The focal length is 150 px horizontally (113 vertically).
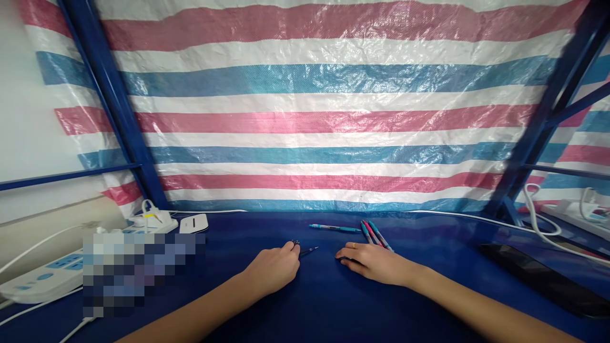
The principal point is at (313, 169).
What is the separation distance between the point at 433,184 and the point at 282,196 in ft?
1.711

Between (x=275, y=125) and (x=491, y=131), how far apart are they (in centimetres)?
65.2

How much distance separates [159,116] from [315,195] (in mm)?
602

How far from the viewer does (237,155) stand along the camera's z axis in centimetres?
52.3

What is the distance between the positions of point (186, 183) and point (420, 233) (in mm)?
912

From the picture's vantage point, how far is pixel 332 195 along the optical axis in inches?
22.55

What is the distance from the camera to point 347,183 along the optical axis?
21.64 inches

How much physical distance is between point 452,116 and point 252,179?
68.1cm

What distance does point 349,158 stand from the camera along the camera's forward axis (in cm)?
50.5

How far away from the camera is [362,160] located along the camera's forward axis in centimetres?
51.3

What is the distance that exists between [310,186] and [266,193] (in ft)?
0.556

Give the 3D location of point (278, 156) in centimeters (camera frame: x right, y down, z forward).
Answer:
(-11.6, -5.8, 50.4)

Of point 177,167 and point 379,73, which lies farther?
point 177,167

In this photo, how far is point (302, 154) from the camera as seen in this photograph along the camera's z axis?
0.493m

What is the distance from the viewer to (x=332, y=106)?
16.33 inches

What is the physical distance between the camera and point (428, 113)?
0.447 metres

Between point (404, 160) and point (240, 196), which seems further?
point (240, 196)

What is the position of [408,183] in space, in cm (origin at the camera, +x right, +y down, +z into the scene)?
(31.6, 6.2, 50.6)

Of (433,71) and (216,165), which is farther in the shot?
(216,165)

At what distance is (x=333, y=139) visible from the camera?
1.526 feet

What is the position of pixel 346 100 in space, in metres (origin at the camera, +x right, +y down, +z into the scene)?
(0.090, -0.249, 0.410)
